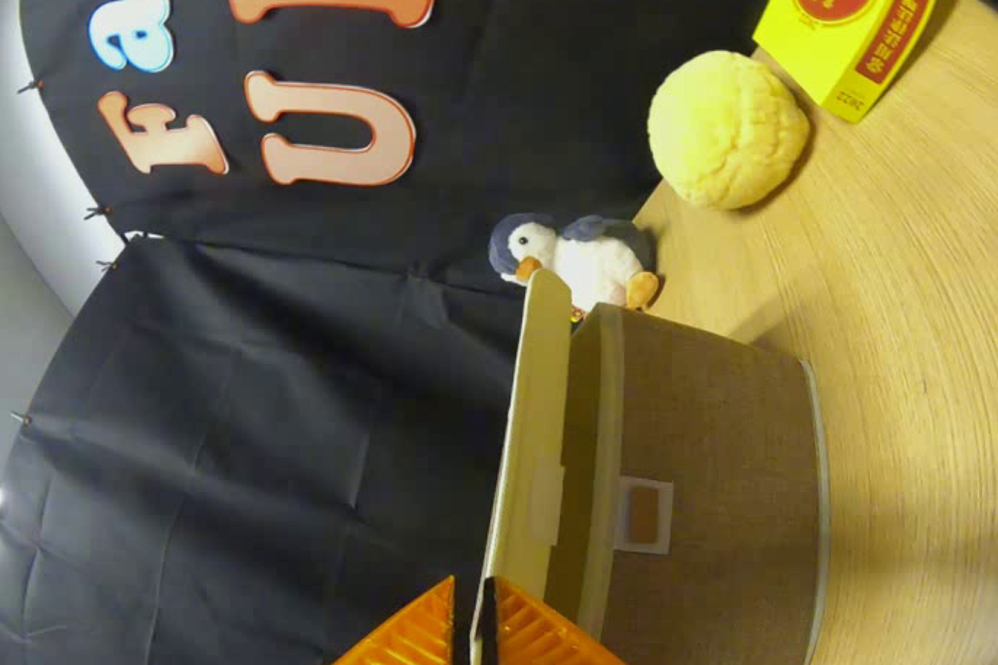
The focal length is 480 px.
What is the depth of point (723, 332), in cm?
40.0
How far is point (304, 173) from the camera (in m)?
0.819
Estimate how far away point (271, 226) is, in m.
1.028
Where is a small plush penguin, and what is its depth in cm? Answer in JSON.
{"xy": [595, 252], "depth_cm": 53.4}
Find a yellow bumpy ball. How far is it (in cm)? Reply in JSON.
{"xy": [731, 128], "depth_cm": 27.8}
